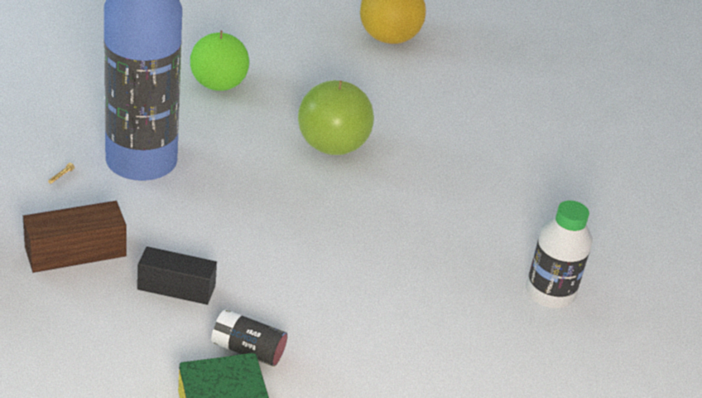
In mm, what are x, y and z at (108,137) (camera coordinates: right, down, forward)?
(-250, -64, 1340)

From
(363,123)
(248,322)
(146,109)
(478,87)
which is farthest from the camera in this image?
(478,87)

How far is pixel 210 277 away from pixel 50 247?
0.507ft

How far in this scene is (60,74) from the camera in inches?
58.52

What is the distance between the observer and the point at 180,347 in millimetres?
1180

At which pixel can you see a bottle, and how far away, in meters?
(560,256), 1.234 meters

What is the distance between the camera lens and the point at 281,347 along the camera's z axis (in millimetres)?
1172

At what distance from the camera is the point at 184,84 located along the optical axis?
58.99 inches

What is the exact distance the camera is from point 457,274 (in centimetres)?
129.8

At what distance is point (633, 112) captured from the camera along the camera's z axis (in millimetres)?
1557

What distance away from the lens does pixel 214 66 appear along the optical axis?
1.454 metres

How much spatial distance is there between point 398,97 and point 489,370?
17.06 inches

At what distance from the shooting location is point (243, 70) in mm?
1472

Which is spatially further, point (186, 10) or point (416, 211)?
point (186, 10)

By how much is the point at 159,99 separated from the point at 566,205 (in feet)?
1.361

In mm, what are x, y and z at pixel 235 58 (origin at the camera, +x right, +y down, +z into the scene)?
(-130, -158, 1459)

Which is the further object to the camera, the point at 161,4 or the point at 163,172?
the point at 163,172

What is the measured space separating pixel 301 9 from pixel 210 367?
0.665 meters

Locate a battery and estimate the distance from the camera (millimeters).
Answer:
(249, 337), 1159 millimeters
